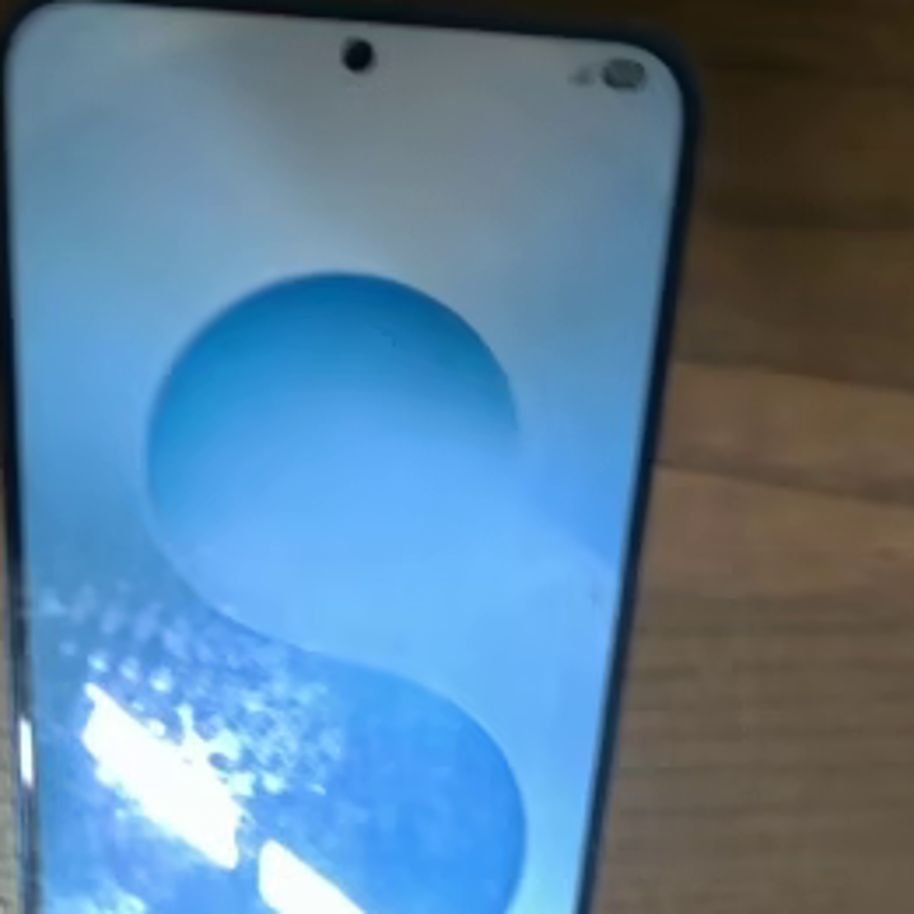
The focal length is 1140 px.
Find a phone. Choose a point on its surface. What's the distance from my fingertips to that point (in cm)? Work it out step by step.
Where the fingertips would meet: pixel (392, 905), depth ≈ 9.5 cm
Phone: pixel (337, 204), depth ≈ 12.2 cm
Forward = object depth - fingertip depth = 12.2 - 9.5 = 2.7 cm
Right of the fingertips ≈ -0.6 cm
Down from the fingertips ≈ -6.6 cm
Distance = √(forward² + right² + down²) = √(2.7² + (-0.6)² + (-6.6)²) = 7.2 cm
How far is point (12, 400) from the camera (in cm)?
12.5
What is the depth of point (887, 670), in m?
0.16
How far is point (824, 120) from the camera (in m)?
0.14
